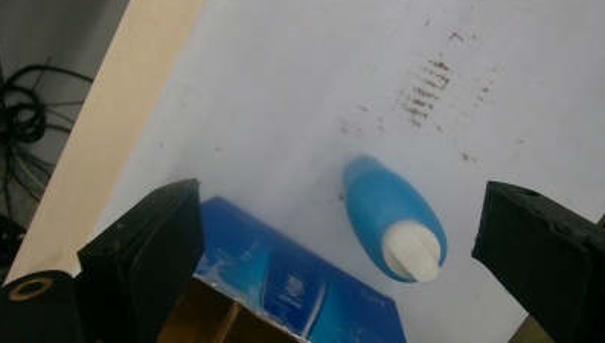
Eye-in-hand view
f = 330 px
Operator: In the actual world, the bottle at pixel (395,218) is how far from the point at (293,142)?
Robot: about 0.197 m
Operator: Estimate depth: the bottle at pixel (395,218).
Robot: about 0.209 m
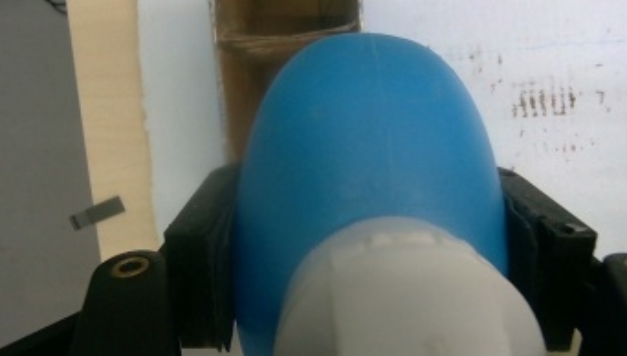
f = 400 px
Operator: In the actual world, the point at (4,92) is how far from the bottle at pixel (367,151)?
Robot: about 1.418 m
Operator: Estimate depth: the bottle at pixel (367,151).
Robot: about 0.071 m
